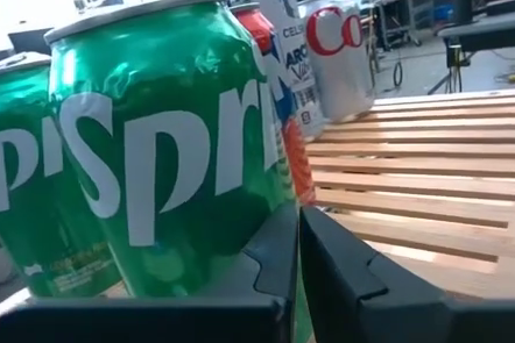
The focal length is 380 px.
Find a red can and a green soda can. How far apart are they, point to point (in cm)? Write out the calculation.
Red can: pixel (248, 13), depth ≈ 18.6 cm
Green soda can: pixel (162, 98), depth ≈ 9.0 cm
Difference in the image plane ≈ 5.9 cm
Depth difference = 18.6 - 9.0 = 9.6 cm
Distance = √(difference in the image plane² + depth difference²) = √(5.9² + 9.6²) = 11.3 cm
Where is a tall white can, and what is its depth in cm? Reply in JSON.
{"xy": [331, 13], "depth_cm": 34.7}
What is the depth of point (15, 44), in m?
2.675
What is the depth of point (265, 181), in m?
0.108
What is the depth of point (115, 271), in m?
0.193
